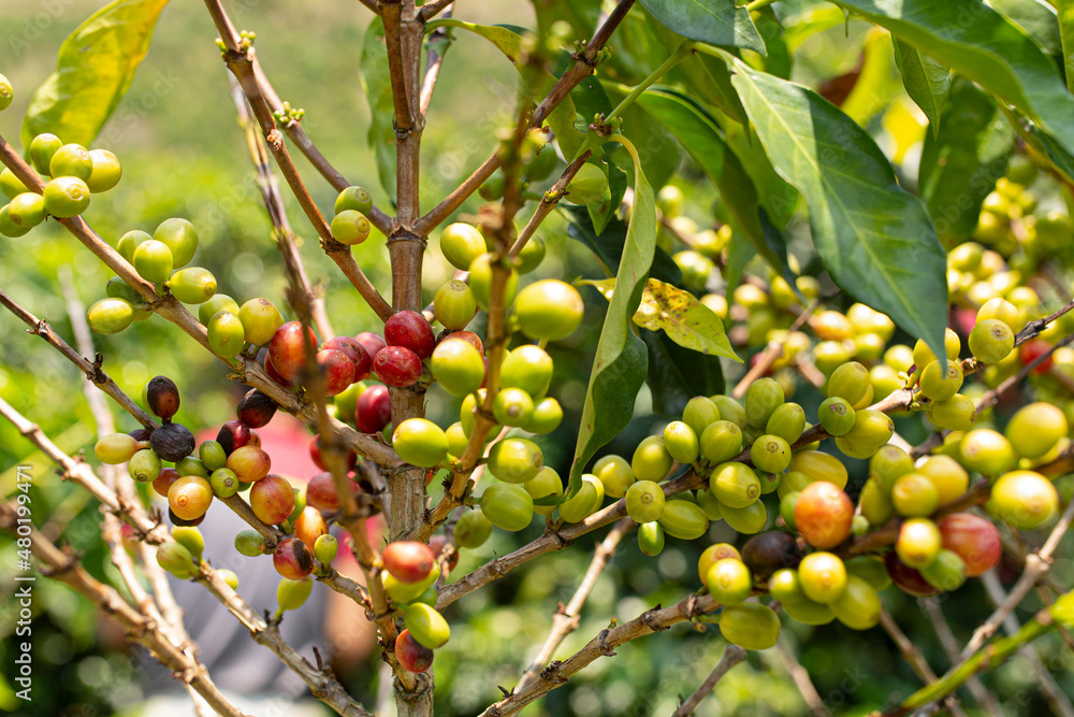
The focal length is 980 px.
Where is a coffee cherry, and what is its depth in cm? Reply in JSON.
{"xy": [549, 310], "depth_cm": 20.1}
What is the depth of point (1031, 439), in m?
0.200
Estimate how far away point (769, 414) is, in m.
0.255
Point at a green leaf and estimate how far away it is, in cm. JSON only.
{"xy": [619, 335], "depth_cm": 22.1}
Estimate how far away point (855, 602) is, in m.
0.204
